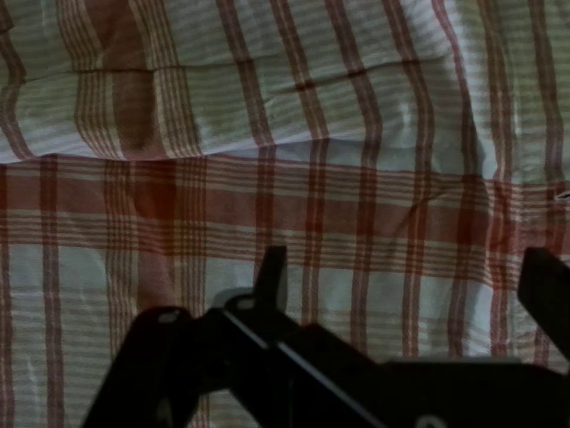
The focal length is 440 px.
The point at (127, 75): more than 0.1 m from the lens or not? (Y/N) Y
From this vantage point, how far off is the point at (131, 60)? No need to be exact. 0.24 m
What's the camera depth reading for the point at (453, 96)? No need to be exact. 0.22 m
